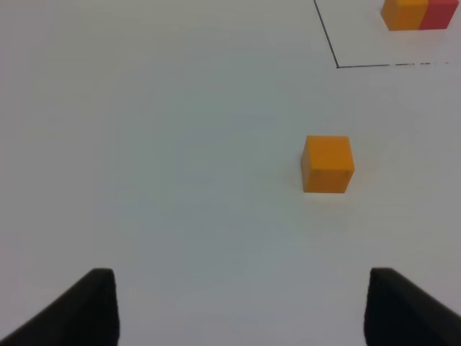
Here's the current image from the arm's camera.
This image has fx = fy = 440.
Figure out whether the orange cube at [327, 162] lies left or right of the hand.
Right, I think.
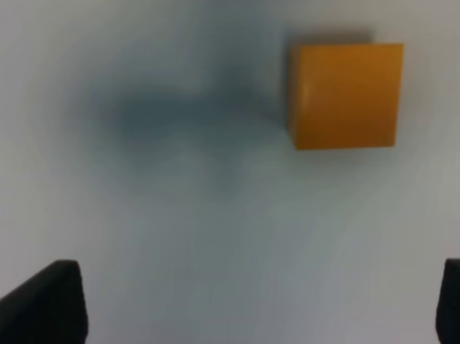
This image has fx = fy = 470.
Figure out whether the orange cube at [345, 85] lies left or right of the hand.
Right, I think.
